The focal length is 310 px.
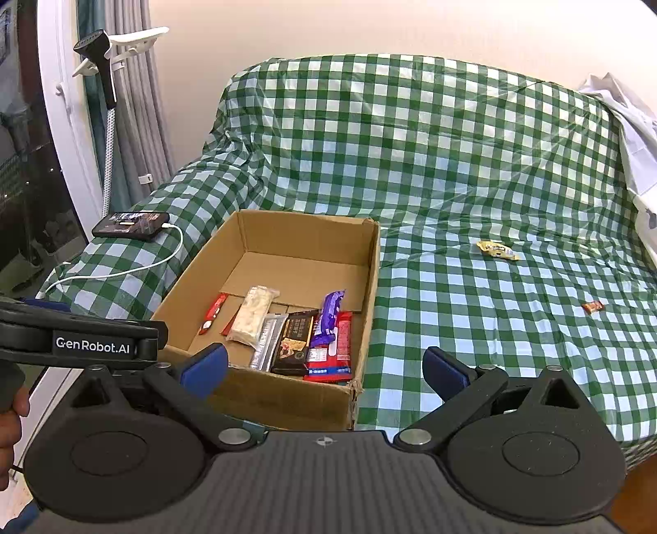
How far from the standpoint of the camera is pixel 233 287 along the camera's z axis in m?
0.541

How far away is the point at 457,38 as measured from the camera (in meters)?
0.622

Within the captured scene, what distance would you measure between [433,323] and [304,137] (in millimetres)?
560

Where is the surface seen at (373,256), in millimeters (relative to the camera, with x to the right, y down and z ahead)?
(78, -31, 500)

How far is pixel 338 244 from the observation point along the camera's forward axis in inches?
22.39

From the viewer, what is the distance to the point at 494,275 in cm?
58.6

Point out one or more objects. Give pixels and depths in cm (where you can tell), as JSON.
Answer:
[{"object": "yellow crinkled wrapper", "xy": [496, 249], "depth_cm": 61.5}, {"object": "red packet", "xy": [338, 349], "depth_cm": 41.7}, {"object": "green-and-white checked cloth", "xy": [472, 156], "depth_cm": 67.9}, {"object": "small orange candy", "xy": [592, 306]}]

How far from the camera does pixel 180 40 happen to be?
2.494 ft

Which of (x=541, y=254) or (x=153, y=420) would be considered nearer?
(x=153, y=420)

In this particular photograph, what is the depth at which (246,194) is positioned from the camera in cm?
73.8

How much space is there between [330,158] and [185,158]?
0.664 meters

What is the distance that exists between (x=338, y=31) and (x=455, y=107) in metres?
0.413

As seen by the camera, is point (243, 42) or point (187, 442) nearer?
point (187, 442)

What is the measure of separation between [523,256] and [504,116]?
36.7cm

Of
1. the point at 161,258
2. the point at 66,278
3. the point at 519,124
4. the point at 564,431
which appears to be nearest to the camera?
the point at 564,431

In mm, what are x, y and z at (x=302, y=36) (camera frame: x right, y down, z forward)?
(-71, -717, 720)

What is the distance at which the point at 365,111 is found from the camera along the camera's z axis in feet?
2.277

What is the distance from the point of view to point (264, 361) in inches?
16.05
